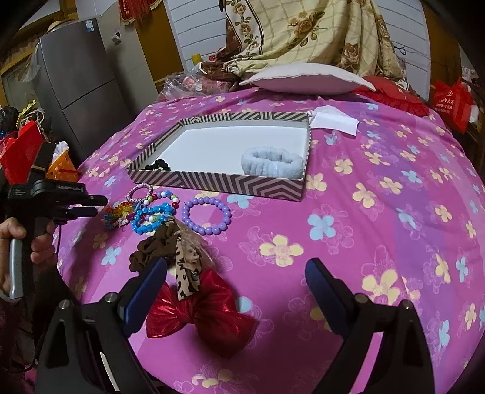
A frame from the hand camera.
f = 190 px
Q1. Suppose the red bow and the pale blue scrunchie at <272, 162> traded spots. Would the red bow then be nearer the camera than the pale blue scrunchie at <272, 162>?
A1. no

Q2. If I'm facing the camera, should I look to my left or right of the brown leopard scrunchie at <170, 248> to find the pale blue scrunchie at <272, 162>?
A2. left

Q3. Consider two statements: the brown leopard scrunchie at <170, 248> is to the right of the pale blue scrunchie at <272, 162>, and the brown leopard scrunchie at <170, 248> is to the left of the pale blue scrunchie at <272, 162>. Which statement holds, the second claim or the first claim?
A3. the second claim

